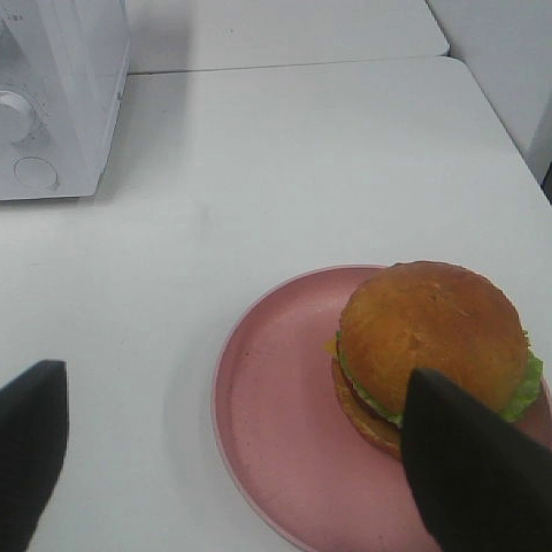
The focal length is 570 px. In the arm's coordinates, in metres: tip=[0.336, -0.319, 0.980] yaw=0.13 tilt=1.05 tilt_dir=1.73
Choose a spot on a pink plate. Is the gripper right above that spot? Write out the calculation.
Pink plate: at (276, 437)
Spot straight below the gripper: below the image
Error right in the image ≈ 0.016 m
Error up in the image ≈ 0.090 m
Image right, in the arm's axes = (cos(yaw), sin(yaw)) = (cos(0.13), sin(0.13)) = (0.992, 0.130)
Image up, in the arm's axes = (-sin(yaw), cos(yaw)) = (-0.130, 0.992)
Move = error right × image right + error up × image up = 0.016 × (0.992, 0.130) + 0.090 × (-0.130, 0.992) = (0.004, 0.091) m
Goal = tip + move = (0.336, -0.319) + (0.004, 0.091) = (0.340, -0.228) m
Distance to move = √(0.004² + 0.091²) = 0.091 m
Lined up (within 0.02 m)? 0.091 ≥ 0.02, so no
